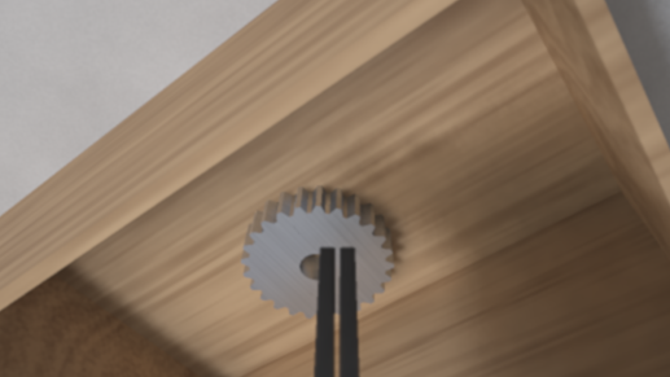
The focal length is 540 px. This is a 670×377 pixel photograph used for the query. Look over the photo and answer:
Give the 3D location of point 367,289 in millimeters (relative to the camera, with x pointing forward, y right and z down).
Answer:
(172, 10, 32)

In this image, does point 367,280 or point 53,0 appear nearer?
point 53,0

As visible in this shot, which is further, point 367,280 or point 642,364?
point 367,280

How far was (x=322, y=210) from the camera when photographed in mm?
155

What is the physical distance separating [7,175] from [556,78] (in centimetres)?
16.1

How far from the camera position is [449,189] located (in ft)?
0.532

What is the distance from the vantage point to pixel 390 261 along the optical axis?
0.546ft

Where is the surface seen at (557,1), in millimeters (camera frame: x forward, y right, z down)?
(81, 34, -28)

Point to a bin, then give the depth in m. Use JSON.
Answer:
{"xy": [452, 184], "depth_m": 0.161}

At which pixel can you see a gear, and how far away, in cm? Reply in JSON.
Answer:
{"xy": [302, 236], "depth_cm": 16.0}

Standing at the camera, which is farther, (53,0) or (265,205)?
(265,205)

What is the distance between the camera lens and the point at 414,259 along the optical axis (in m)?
0.179

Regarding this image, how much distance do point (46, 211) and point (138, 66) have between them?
0.044 metres

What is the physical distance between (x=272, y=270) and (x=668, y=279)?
108 mm

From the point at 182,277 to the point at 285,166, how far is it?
0.059 metres

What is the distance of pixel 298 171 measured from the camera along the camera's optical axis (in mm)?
160

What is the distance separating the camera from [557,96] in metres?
0.144

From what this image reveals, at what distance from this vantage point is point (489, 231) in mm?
171

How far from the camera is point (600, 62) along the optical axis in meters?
0.075
